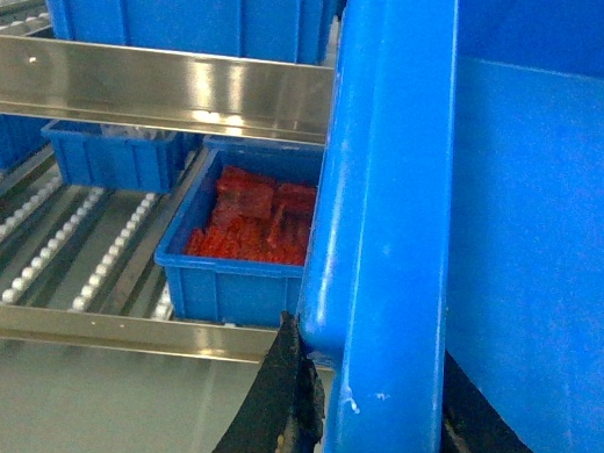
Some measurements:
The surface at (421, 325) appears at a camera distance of 6.9 cm.
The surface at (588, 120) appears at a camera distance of 27.1 cm.
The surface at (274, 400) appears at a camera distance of 7.5 cm.
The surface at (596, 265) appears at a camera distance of 24.4 cm.
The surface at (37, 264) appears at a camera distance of 106.8 cm.
